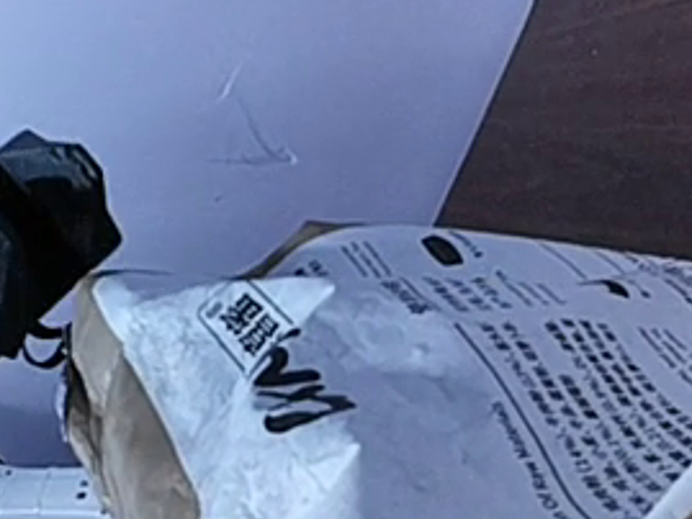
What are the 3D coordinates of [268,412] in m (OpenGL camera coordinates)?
(-0.013, -0.025, -0.143)

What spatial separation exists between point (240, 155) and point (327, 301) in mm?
604

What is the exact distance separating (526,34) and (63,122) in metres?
0.416

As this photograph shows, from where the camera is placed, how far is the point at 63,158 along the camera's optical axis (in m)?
0.322

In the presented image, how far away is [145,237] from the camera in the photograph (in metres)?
0.756

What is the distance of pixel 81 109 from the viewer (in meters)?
0.727

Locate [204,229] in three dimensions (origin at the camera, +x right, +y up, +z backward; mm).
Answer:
(-126, 26, -769)

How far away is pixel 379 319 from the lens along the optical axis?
17.6 cm

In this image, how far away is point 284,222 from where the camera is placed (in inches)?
31.00

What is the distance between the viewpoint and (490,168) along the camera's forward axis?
0.712m

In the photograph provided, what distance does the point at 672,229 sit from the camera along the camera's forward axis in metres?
0.458

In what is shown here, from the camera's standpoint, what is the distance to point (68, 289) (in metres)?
0.351

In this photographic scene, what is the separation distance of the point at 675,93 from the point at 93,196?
357 mm

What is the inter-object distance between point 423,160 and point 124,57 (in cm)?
28.9

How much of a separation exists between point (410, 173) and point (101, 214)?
496 mm

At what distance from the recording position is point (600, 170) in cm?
55.6

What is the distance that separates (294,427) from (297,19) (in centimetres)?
68.1

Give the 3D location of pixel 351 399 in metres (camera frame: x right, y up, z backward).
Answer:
(0.001, -0.023, -0.145)
